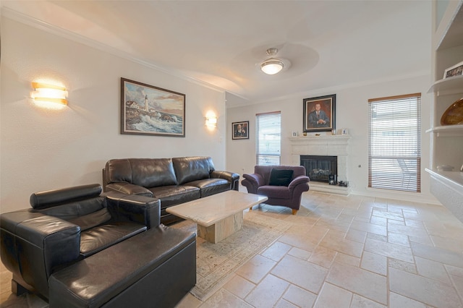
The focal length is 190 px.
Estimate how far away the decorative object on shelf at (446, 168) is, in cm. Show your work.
Opposite edges: (436, 167), (454, 168)
True span ≈ 14.7 cm
Span in the image = sqrt((454 - 436)^2 + (168 - 167)^2) = 18 px
Distance = focal length * true span / span in the image = 190 * 14.7 / 18 = 155.2 cm
